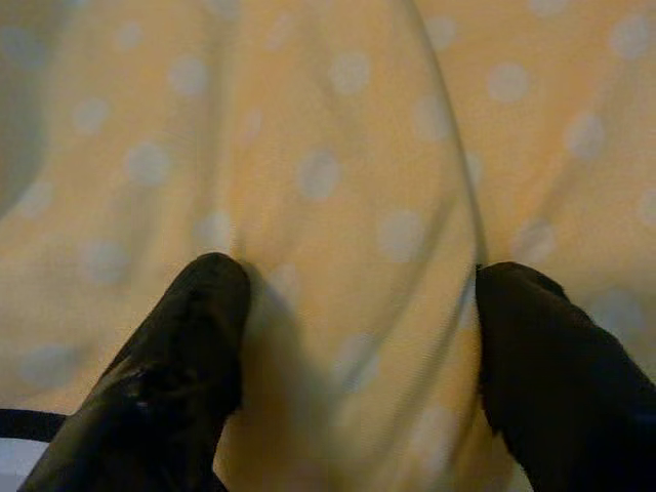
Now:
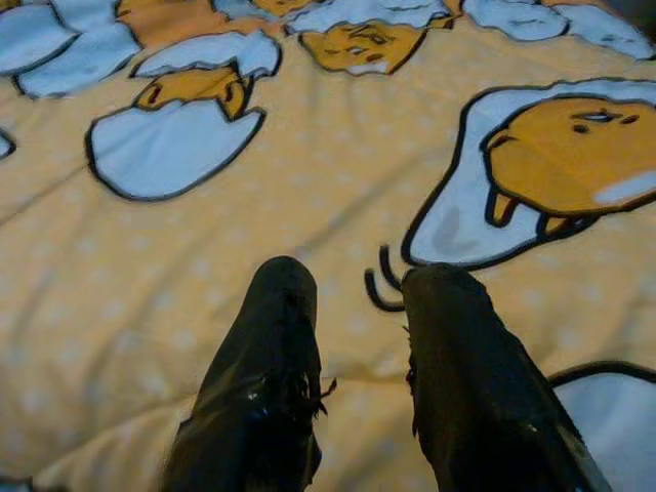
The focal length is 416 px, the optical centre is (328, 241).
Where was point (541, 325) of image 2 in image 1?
out of view
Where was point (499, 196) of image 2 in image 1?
out of view
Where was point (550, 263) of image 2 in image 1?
out of view
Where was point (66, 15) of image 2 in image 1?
out of view
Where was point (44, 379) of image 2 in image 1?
out of view
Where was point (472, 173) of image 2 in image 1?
out of view
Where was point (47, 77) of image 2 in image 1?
out of view
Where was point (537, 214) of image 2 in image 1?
out of view
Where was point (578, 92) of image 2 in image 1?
out of view
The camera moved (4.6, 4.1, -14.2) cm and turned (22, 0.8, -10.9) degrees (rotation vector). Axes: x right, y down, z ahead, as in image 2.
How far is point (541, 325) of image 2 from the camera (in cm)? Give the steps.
Match in image 1: out of view, so can't triangulate
Depth by eye ≈ 20.9 cm
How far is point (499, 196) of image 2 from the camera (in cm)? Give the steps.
Match in image 1: out of view, so can't triangulate
Depth by eye ≈ 25.8 cm
